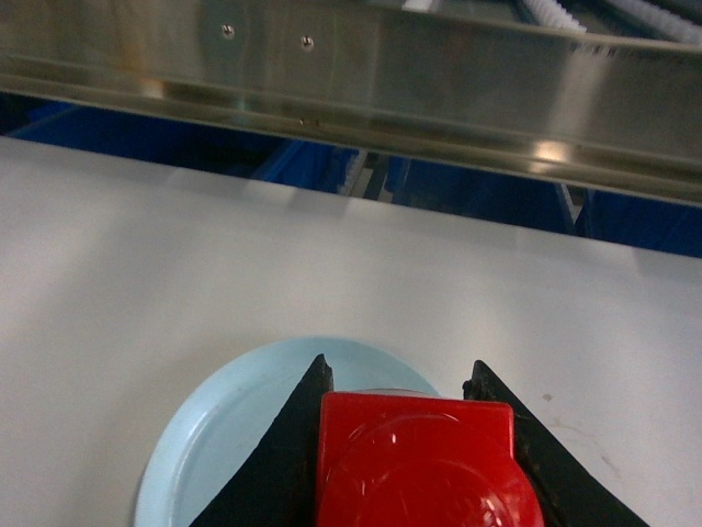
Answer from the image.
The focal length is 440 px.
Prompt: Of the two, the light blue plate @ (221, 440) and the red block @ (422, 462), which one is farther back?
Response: the light blue plate

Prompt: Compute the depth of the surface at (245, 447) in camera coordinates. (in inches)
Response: 10.3 in

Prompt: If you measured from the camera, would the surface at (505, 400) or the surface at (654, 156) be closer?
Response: the surface at (505, 400)

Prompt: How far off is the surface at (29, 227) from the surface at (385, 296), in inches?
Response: 12.4 in

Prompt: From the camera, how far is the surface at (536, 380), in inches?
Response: 12.2 in

